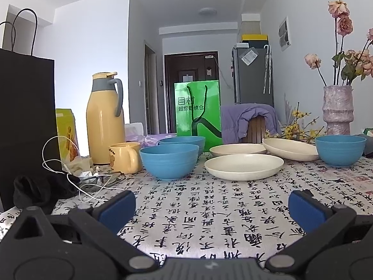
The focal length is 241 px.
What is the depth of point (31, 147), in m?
0.409
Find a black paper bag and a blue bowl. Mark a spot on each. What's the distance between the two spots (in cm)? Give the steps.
Black paper bag: pixel (7, 131), depth ~ 33.6 cm
Blue bowl: pixel (169, 160), depth ~ 50.2 cm
Offset in the image plane ~ 31.0 cm
Depth offset = 50.2 - 33.6 = 16.6 cm
Distance = sqrt(offset in the image plane**2 + depth offset**2) = sqrt(31.0**2 + 16.6**2) = 35.2 cm
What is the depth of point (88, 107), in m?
0.721
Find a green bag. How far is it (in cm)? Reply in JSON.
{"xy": [198, 112], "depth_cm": 87.8}
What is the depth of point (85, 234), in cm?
7.0
